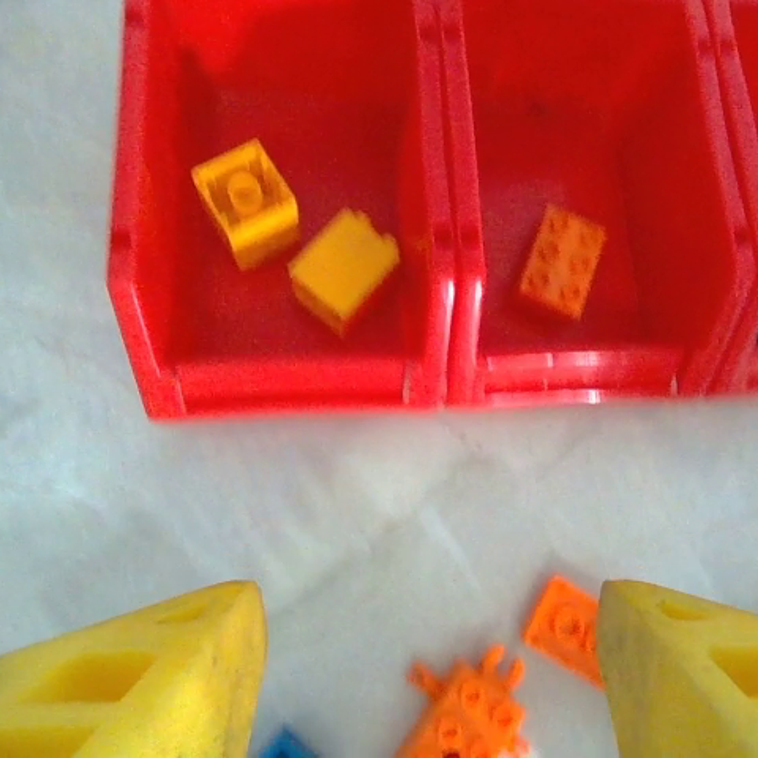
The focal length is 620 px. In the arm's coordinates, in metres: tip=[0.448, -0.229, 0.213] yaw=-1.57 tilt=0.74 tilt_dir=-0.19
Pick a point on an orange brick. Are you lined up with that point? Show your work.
Orange brick: at (569, 243)
Where the gripper would land if lowered vertically: (354, 574)
Error right in the image ≈ 0.098 m
Error up in the image ≈ 0.153 m
Image right, in the arm's axes = (cos(yaw), sin(yaw)) = (cos(-1.57), sin(-1.57)) = (0.001, -1.000)
Image up, in the arm's axes = (-sin(yaw), cos(yaw)) = (1.000, 0.001)
Move = error right × image right + error up × image up = 0.098 × (0.001, -1.000) + 0.153 × (1.000, 0.001) = (0.153, -0.098) m
Goal = tip + move = (0.448, -0.229) + (0.153, -0.098) = (0.601, -0.327) m
Length of the move = √(0.153² + (-0.098)²) = 0.182 m
Lined up (within 0.02 m)? 0.182 ≥ 0.02, so no
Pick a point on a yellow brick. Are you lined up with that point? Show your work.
Yellow brick: at (247, 196)
Where the gripper would land if lowered vertically: (354, 574)
Error right in the image ≈ -0.052 m
Error up in the image ≈ 0.156 m
Image right, in the arm's axes = (cos(yaw), sin(yaw)) = (cos(-1.57), sin(-1.57)) = (0.001, -1.000)
Image up, in the arm's axes = (-sin(yaw), cos(yaw)) = (1.000, 0.001)
Move = error right × image right + error up × image up = -0.052 × (0.001, -1.000) + 0.156 × (1.000, 0.001) = (0.156, 0.052) m
Goal = tip + move = (0.448, -0.229) + (0.156, 0.052) = (0.604, -0.177) m
Length of the move = √(0.156² + 0.052²) = 0.164 m
Lined up (within 0.02 m)? 0.164 ≥ 0.02, so no
